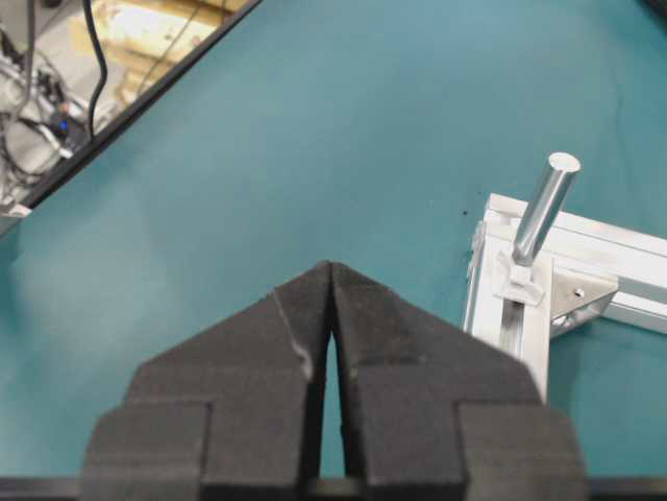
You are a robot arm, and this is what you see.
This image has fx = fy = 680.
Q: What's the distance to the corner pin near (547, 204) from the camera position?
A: 24.0cm.
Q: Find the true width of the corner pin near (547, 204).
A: Looks like 1.1cm.
